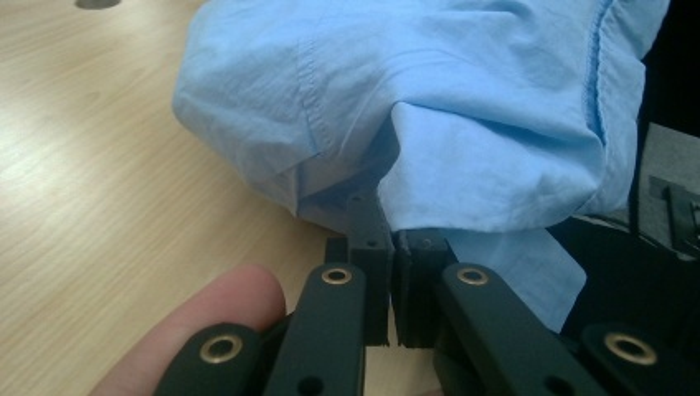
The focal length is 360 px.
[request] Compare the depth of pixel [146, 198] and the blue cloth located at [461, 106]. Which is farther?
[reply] Pixel [146, 198], I'd say.
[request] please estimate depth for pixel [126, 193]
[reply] 234 mm or so.
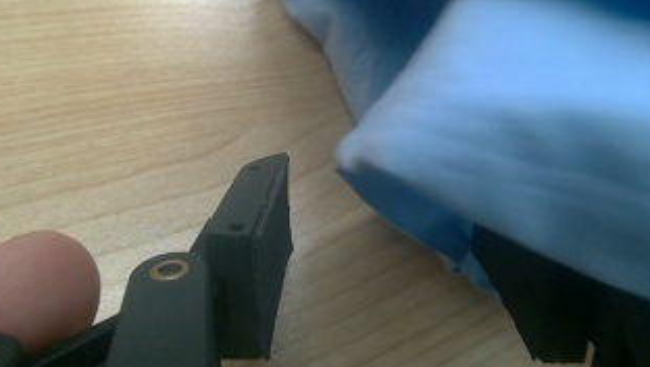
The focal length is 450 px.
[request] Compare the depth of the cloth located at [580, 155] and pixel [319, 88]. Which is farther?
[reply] Pixel [319, 88], I'd say.
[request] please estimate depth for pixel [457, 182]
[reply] 62 mm or so.
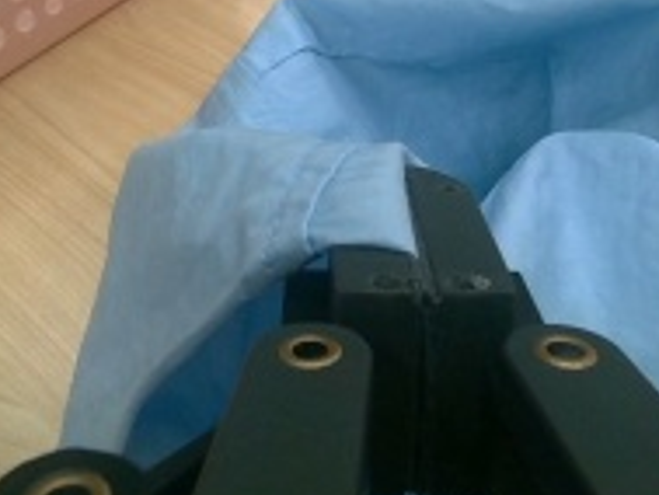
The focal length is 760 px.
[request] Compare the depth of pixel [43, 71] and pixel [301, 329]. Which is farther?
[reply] Pixel [43, 71], I'd say.
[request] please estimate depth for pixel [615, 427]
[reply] 61 mm or so.
